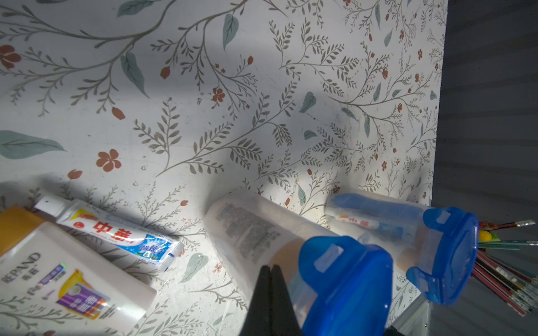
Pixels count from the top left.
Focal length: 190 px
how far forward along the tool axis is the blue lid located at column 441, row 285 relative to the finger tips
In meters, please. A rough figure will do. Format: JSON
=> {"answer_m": 0.04}
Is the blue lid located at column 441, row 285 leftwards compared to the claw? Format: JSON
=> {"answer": false}
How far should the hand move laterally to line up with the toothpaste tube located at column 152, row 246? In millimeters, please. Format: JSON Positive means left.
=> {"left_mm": 105}
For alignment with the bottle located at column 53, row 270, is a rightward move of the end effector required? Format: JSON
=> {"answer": false}
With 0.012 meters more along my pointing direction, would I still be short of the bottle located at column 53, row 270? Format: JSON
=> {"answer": true}
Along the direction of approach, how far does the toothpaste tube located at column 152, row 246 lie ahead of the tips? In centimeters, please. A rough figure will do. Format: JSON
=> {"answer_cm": 6}
